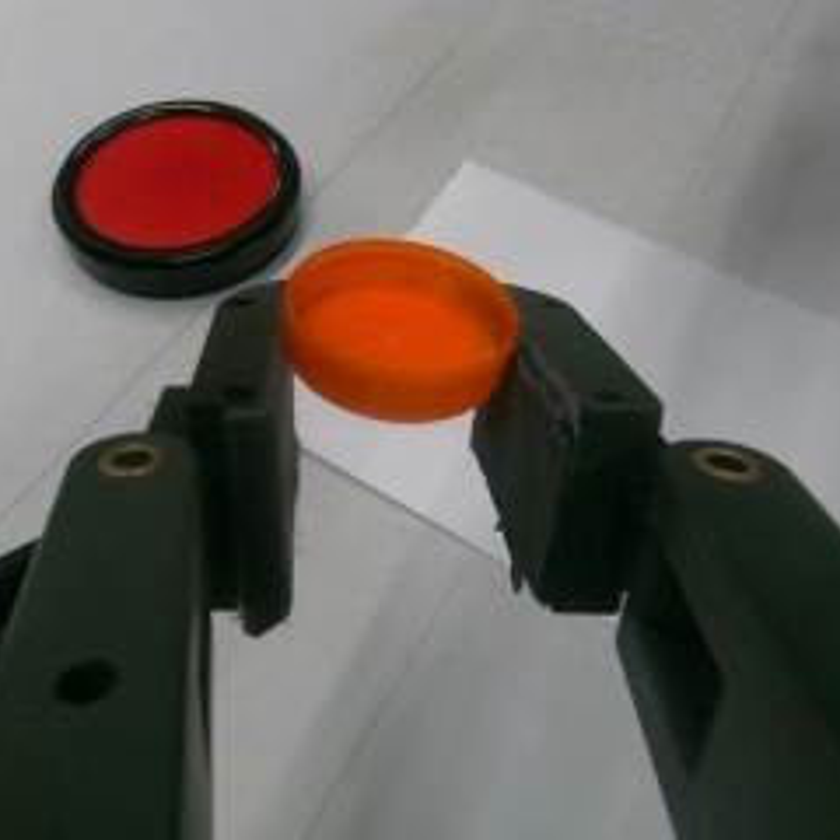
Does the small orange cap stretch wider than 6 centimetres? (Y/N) N
